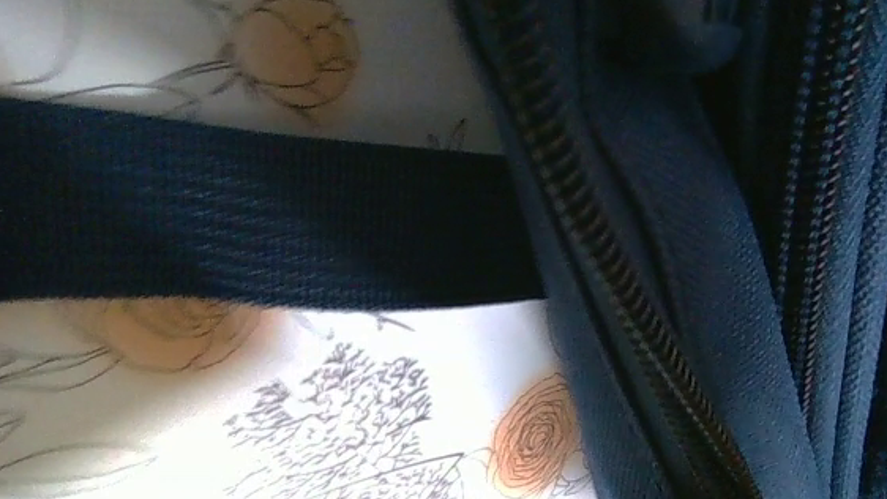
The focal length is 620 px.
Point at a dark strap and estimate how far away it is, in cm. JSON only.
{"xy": [106, 202], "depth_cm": 8.1}
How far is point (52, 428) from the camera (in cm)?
8.7
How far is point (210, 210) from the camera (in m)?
0.089
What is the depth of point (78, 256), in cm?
8.1
